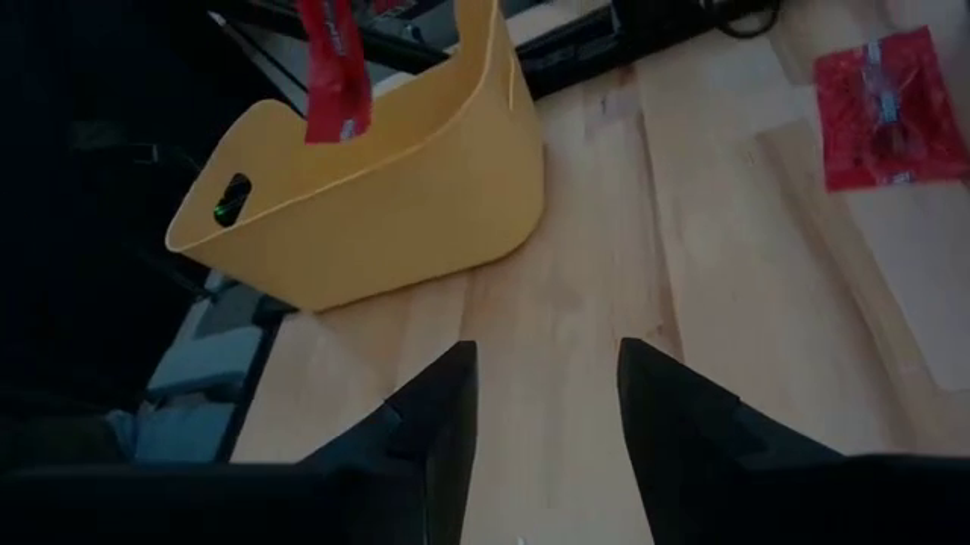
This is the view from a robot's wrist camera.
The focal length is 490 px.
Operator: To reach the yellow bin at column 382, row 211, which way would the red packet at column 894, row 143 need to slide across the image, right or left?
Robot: left
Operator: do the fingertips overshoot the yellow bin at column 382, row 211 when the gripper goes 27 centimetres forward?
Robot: yes
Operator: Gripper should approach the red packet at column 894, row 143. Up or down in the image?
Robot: up
